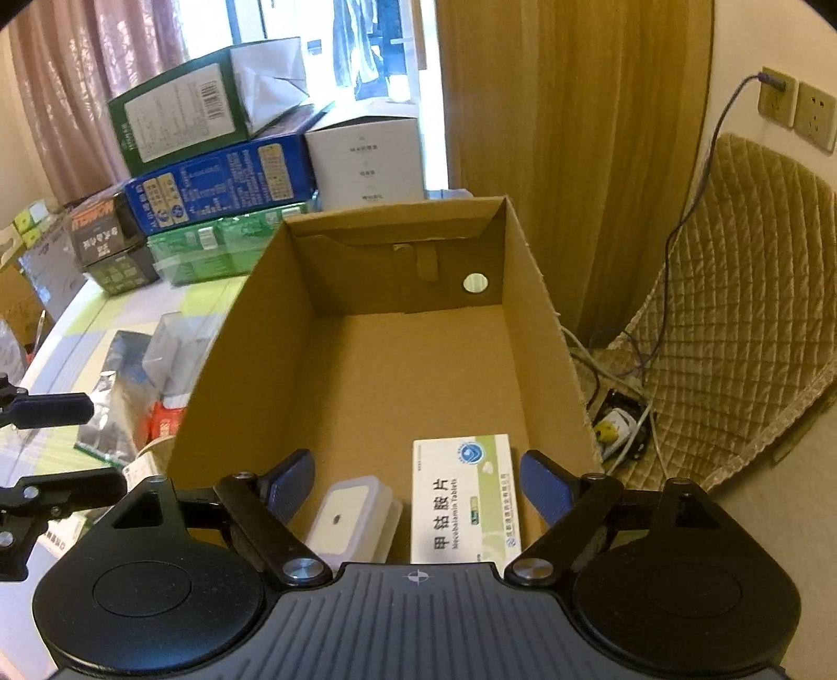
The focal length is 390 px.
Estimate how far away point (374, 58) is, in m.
1.516
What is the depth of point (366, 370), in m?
0.365
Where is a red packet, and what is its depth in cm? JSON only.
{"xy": [165, 421], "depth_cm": 32.2}
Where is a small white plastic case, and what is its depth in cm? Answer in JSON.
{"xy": [351, 518], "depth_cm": 22.1}
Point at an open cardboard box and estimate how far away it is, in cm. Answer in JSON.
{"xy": [241, 335], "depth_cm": 25.7}
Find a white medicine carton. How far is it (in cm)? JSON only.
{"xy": [463, 497], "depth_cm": 24.7}
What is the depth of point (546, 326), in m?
0.224
